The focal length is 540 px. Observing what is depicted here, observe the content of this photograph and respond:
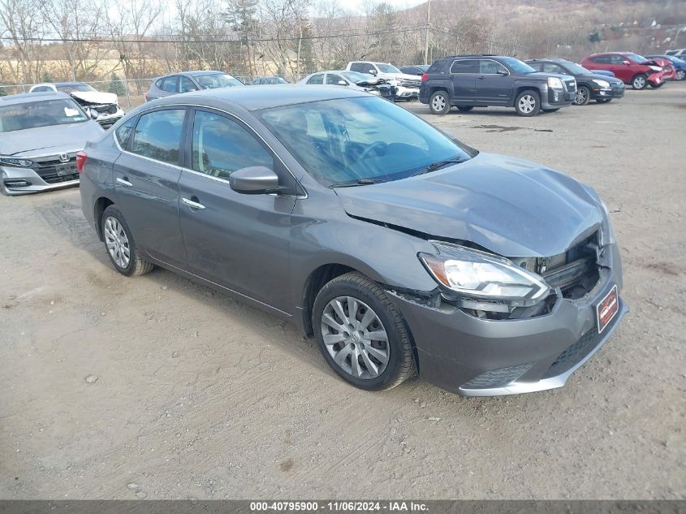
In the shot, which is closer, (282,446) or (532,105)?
(282,446)

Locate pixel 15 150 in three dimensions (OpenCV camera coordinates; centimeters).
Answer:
(-546, -177, 895)

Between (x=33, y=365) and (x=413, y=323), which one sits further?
(x=33, y=365)

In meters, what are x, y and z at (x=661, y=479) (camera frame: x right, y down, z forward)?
(1.48, 1.03, 2.50)

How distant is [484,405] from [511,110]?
59.3 ft

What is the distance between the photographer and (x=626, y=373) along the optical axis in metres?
3.30

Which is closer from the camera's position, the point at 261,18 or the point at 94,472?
the point at 94,472

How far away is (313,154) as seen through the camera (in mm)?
3555

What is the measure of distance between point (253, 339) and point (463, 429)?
68.9 inches

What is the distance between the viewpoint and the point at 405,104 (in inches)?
977

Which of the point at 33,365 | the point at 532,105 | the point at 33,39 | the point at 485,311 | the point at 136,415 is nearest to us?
the point at 485,311

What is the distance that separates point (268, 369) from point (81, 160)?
332cm

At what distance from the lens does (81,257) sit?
602 cm

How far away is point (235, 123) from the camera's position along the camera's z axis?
3.80 m

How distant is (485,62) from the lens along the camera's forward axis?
1730cm

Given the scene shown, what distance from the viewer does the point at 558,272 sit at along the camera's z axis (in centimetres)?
298

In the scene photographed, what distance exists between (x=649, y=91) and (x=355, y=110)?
2631 centimetres

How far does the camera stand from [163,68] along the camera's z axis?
42.7 metres

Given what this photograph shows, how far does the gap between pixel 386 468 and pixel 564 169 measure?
300 inches

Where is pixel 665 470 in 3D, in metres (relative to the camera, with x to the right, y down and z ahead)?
(1.53, 1.01, 2.55)

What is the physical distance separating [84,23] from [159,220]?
43.6 m

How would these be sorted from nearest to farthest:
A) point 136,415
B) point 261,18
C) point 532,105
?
point 136,415
point 532,105
point 261,18

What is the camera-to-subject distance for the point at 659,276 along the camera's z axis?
461 centimetres
